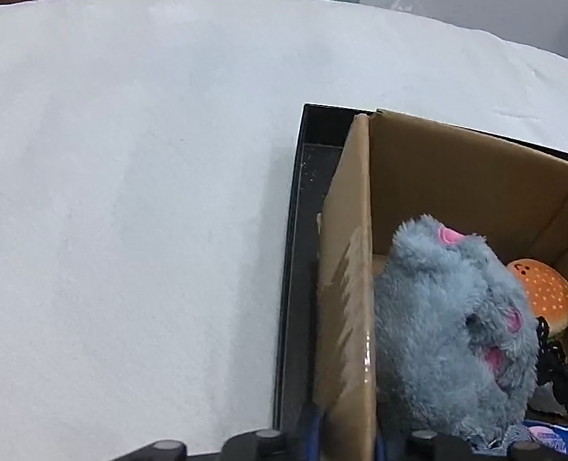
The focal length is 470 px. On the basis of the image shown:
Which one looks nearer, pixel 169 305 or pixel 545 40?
pixel 169 305

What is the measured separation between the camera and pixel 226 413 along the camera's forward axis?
0.699ft

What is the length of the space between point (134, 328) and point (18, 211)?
138 mm

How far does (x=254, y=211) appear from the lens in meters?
0.306

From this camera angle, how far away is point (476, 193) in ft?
0.744

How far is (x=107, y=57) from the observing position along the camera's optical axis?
1.439ft

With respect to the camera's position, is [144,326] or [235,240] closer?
[144,326]

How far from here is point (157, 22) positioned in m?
0.500

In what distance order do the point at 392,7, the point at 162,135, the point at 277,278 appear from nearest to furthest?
1. the point at 277,278
2. the point at 162,135
3. the point at 392,7

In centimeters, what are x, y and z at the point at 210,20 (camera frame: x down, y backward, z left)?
(-25.0, -51.1, 9.2)

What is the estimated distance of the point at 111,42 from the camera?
463 mm

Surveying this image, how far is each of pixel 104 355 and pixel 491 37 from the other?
0.622 meters

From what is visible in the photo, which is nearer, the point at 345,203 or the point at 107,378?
the point at 345,203

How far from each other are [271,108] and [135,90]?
0.415 ft

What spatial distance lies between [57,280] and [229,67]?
0.268 m

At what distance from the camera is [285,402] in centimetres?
20.8

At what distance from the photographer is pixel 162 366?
22.7cm

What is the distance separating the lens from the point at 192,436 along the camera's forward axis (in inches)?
8.01

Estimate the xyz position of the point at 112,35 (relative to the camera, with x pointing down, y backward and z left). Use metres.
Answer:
(-0.226, -0.475, 0.199)

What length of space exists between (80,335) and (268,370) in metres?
0.105

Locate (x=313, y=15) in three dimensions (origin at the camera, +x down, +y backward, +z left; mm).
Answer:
(-270, -541, -29)

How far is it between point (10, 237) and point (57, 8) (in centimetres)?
42.9

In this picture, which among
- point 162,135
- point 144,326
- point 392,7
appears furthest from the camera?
point 392,7
